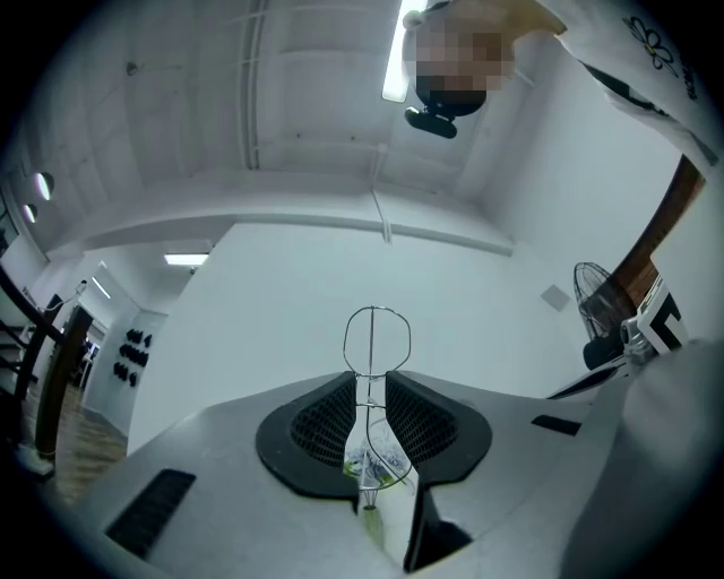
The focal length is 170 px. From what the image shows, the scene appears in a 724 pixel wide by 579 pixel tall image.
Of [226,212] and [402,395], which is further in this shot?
[226,212]

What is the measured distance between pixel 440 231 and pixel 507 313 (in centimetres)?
71.5

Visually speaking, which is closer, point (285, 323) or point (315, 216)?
point (285, 323)

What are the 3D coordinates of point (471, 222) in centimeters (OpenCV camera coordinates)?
(102.2, -64.0, 142.2)

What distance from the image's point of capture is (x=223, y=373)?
0.426 meters

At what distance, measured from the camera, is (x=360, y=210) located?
1184 millimetres

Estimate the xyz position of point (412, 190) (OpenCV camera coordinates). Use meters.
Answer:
(0.533, -1.101, 1.717)

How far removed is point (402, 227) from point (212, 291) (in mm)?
1153

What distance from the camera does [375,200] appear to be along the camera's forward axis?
4.461 ft

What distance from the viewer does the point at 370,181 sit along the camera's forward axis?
1.669 m

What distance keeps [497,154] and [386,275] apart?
2115 mm

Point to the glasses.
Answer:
(378,327)

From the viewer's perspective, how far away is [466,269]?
0.993 meters

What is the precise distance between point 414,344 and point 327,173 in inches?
77.86

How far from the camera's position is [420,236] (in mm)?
1160

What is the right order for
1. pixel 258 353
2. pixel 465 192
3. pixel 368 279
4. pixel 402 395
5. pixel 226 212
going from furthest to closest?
pixel 465 192 > pixel 226 212 > pixel 368 279 > pixel 258 353 > pixel 402 395

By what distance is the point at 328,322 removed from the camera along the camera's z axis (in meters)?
0.622

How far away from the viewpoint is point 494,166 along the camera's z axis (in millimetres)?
1450
